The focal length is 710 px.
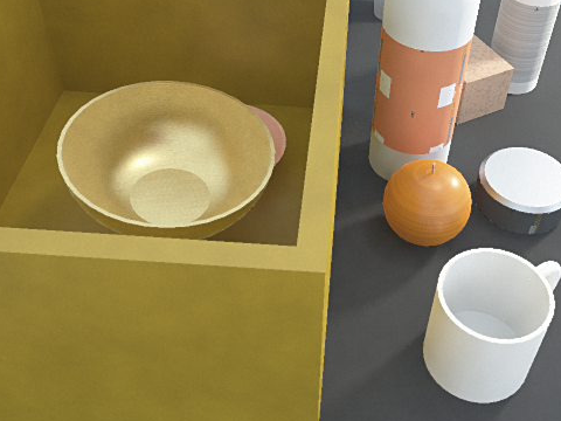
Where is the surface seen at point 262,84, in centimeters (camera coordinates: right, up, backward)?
(-1.8, 12.7, -71.8)

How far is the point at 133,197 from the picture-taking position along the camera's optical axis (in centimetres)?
59.4

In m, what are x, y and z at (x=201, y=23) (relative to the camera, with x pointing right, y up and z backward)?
(-0.074, 0.176, -0.675)

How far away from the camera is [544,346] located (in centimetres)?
53.3

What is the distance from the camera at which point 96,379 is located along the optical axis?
0.39 m

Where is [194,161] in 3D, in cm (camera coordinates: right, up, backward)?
(-7.4, 4.2, -62.5)

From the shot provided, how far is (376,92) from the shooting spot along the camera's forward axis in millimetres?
618

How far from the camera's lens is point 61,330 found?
36.1 centimetres

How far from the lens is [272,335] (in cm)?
34.7

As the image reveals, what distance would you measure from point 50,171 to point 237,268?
0.41m

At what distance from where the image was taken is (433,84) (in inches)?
22.46

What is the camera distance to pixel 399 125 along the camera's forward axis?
0.61m

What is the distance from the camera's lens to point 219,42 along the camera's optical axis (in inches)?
27.07
